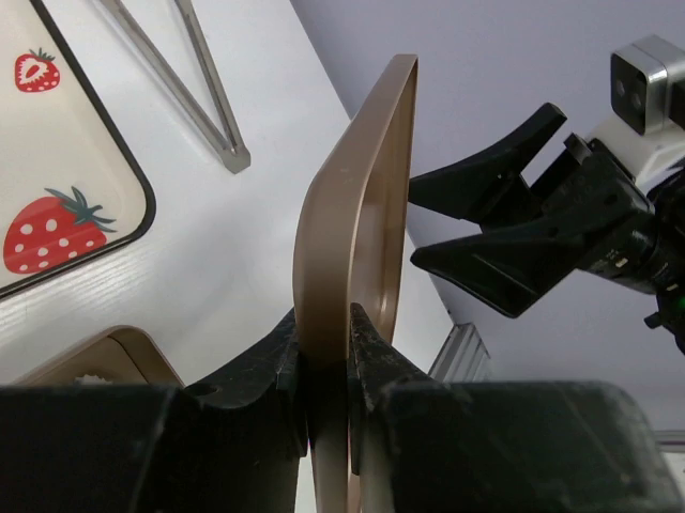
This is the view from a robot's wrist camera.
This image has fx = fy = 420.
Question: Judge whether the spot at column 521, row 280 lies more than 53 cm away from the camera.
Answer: no

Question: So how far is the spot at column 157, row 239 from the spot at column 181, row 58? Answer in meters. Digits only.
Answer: 0.219

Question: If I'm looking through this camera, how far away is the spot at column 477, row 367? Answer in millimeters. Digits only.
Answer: 794

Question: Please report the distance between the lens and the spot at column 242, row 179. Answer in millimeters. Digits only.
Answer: 487

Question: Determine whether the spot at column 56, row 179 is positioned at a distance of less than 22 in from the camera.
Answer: yes

